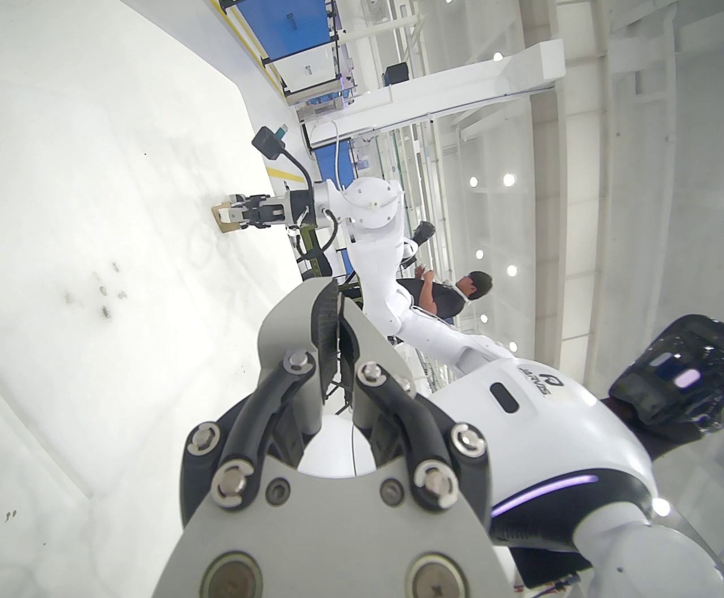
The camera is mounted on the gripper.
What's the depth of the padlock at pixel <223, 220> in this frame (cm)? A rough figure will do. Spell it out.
forty-four centimetres
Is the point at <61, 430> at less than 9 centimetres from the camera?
no
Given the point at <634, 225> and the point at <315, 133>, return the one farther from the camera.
the point at <315, 133>
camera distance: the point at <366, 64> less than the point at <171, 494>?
no
